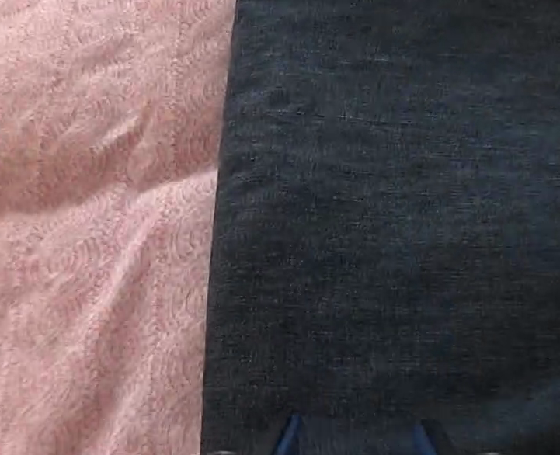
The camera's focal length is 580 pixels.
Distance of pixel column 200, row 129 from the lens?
about 0.262 metres
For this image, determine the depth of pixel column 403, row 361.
about 0.190 metres
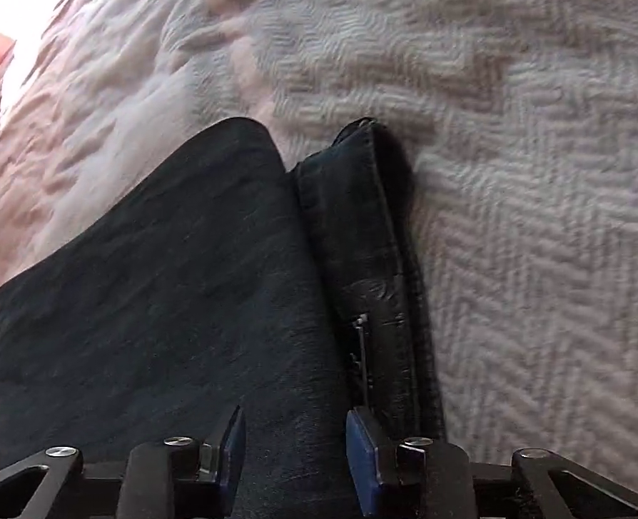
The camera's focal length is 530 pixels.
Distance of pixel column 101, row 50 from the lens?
about 0.630 metres
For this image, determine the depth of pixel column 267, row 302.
about 0.211 metres
